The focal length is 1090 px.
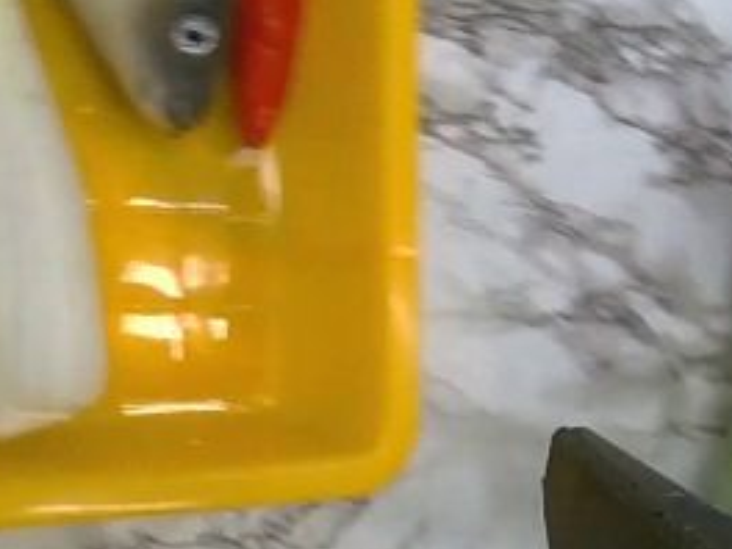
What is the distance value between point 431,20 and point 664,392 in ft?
0.54

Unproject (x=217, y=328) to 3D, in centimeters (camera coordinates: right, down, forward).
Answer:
(-4.5, 1.6, 32.3)

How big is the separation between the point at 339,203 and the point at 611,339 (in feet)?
0.48

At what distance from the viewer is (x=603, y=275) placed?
15.70 inches

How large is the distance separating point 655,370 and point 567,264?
57mm

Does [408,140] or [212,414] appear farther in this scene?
[212,414]

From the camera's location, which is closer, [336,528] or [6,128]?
[6,128]

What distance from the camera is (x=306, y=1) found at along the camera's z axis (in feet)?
1.02

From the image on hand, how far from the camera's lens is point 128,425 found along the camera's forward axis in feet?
1.01

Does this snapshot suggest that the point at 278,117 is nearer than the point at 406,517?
Yes

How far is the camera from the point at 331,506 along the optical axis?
1.133 feet

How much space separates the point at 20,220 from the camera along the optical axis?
25.7 cm

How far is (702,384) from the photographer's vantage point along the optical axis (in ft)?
1.38

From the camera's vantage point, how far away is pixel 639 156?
407mm

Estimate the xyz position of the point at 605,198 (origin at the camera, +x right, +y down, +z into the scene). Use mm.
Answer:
(86, -27, 399)

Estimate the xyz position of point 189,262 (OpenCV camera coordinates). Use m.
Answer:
(-0.052, -0.004, 0.319)

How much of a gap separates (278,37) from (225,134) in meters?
0.03

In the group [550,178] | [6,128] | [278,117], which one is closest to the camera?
[6,128]

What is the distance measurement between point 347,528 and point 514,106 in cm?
15.4

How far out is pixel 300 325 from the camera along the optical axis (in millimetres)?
316

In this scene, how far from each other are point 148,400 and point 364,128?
0.10 meters

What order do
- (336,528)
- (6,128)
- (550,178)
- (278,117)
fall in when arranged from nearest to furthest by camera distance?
(6,128), (278,117), (336,528), (550,178)

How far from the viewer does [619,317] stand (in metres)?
0.40
